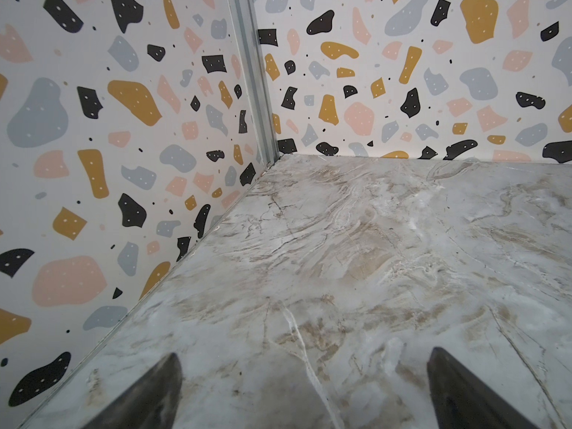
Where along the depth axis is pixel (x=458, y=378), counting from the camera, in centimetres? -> Looks like 7.0 cm.
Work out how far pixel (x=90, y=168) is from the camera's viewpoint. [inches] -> Depth: 11.3 in.
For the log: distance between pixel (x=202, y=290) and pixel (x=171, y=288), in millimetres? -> 39 mm or so.
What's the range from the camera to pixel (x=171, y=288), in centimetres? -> 28.5 cm or so.
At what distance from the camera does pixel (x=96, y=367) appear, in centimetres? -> Roughly 22.4 cm.
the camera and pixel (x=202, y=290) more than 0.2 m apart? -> Yes.
